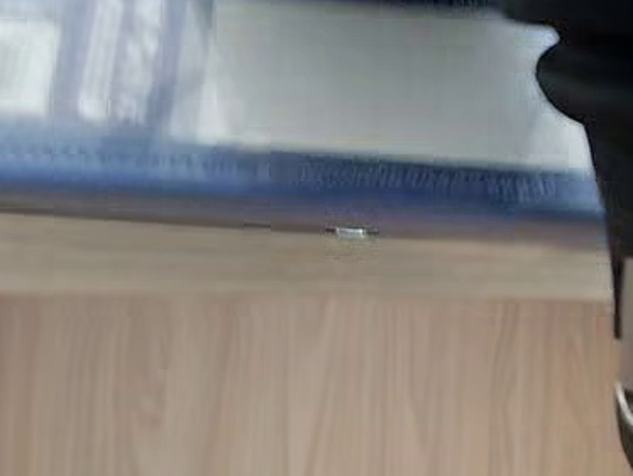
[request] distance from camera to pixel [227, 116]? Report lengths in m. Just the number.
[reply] 0.105
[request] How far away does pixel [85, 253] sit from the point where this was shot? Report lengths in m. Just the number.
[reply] 0.111
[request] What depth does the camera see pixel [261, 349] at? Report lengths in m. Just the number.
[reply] 0.340
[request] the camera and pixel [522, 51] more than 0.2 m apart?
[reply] No.
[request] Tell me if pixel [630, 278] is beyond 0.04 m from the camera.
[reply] Yes.
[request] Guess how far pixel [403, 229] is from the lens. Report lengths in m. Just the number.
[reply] 0.106
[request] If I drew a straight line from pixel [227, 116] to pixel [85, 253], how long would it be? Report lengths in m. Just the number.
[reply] 0.039
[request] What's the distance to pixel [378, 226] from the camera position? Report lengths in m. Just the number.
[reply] 0.105
